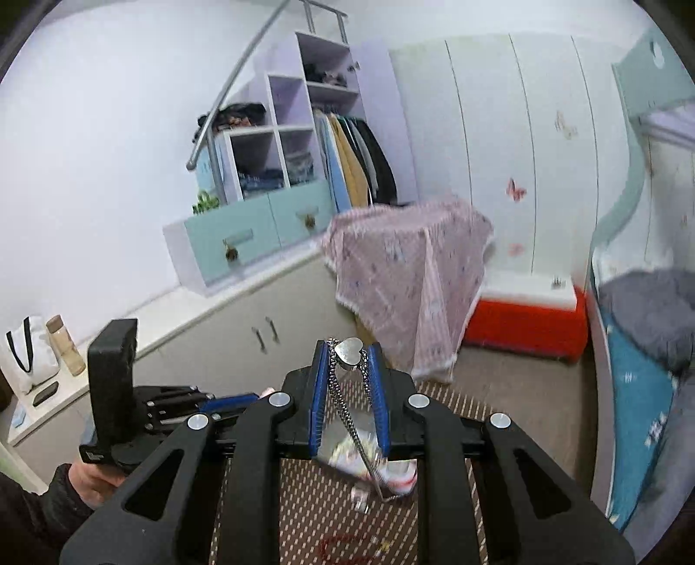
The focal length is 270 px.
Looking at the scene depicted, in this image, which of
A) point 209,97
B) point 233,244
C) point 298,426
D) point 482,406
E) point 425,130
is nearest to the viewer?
point 298,426

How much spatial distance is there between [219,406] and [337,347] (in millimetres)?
159

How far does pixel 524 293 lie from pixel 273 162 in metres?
1.381

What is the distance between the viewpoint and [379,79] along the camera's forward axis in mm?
1279

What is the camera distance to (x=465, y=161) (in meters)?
1.317

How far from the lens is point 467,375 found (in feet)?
4.159

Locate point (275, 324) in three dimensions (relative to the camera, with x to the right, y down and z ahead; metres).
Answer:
(-0.272, 0.155, 1.000)

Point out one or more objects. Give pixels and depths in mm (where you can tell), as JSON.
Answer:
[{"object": "heart pendant", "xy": [349, 347], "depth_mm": 123}, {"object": "silver chain necklace", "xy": [352, 417]}]

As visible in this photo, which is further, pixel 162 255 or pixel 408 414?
pixel 162 255

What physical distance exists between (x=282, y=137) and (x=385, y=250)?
2.363 feet

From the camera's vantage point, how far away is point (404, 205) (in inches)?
61.72

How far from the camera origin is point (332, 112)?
4.737 feet

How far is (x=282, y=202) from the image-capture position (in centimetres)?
107.2

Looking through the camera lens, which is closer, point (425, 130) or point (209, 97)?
point (209, 97)

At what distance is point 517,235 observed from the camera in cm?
131.2

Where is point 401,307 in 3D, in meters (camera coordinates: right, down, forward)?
(0.228, 0.101, 1.088)

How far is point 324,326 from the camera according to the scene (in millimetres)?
1219

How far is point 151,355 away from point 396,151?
1.582 meters
